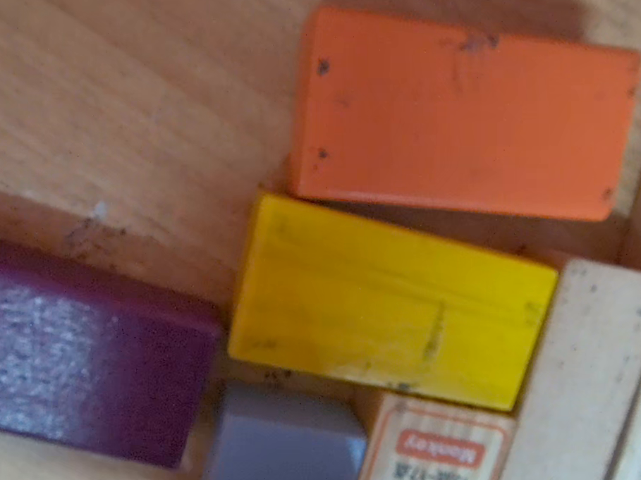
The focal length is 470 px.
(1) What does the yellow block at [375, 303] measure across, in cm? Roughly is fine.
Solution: about 3cm
